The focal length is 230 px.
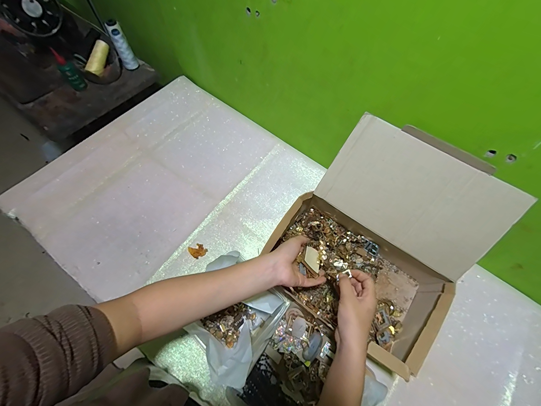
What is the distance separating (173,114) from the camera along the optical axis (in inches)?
27.85

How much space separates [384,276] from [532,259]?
0.896 ft

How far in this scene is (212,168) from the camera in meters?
0.645

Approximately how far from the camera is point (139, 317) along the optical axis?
0.291 metres

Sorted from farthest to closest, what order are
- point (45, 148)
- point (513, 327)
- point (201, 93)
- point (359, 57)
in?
point (45, 148) > point (201, 93) > point (513, 327) > point (359, 57)

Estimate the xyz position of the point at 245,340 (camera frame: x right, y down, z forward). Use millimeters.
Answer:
(-46, 255, 432)

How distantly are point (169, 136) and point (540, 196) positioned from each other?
31.91 inches

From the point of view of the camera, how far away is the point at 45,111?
2.292 feet

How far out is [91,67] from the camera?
0.705 meters

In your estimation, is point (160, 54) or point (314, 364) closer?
point (314, 364)

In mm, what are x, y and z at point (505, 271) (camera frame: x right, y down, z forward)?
(525, 153, 520)

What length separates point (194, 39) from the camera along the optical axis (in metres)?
0.615

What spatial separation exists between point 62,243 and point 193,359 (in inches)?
15.85

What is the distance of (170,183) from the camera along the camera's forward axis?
0.616m

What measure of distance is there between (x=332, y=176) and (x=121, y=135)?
59.4 centimetres

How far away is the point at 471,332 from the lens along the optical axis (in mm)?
493

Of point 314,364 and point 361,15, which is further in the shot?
point 314,364

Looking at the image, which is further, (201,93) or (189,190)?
(201,93)

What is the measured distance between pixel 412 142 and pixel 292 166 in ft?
1.010

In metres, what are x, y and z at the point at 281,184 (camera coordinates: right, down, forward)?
(0.030, -0.051, 0.638)

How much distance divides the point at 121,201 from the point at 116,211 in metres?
0.028

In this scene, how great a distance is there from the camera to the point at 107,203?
59.2 cm

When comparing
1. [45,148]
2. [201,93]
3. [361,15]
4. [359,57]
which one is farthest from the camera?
[45,148]
